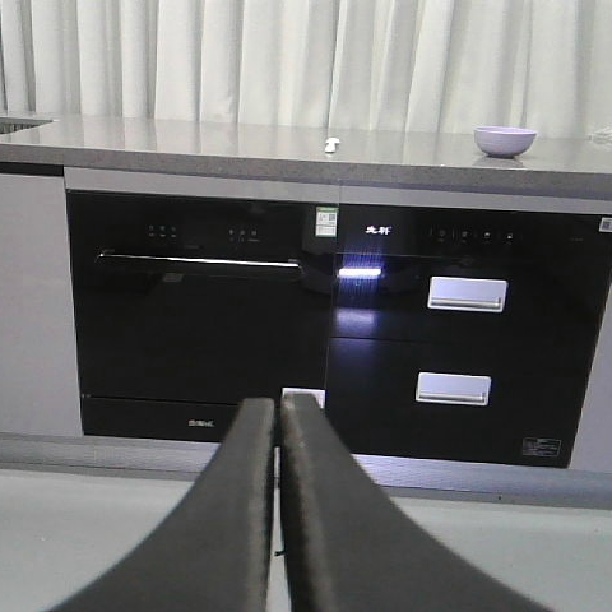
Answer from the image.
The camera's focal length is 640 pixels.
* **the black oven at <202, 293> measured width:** 0.57 m
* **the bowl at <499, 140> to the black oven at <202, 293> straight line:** 0.72 m
